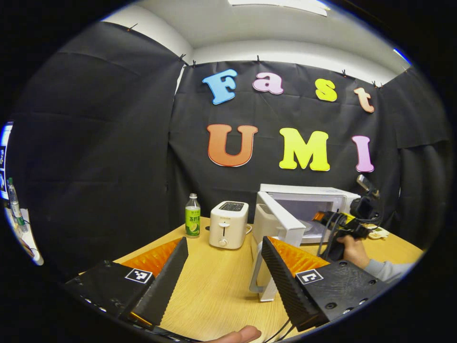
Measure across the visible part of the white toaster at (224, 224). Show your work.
Actual size: about 12.2 cm
Edge pixels: (210, 223), (246, 226)
Apparent size = sqrt((246 - 210)^2 + (226 - 223)^2) = 36 px
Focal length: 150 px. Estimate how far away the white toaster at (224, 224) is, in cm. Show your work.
Depth = focal length * actual size / apparent size = 150 * 12.2 / 36 = 50.8 cm
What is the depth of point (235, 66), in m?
0.906
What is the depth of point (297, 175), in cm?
84.7
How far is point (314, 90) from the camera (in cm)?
82.1
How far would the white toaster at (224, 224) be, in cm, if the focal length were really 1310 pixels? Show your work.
Depth = focal length * actual size / apparent size = 1310 * 12.2 / 36 = 443.9 cm
